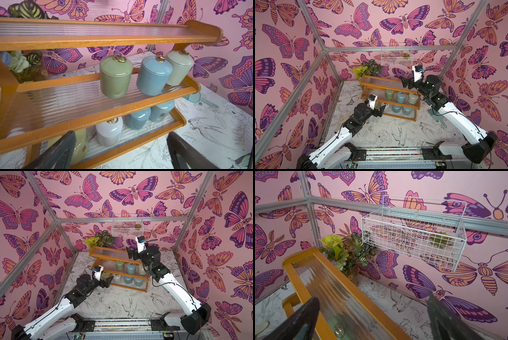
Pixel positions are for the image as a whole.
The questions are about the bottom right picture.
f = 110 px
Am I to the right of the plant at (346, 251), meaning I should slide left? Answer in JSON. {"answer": true}
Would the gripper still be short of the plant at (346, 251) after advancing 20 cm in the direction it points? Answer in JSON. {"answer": true}
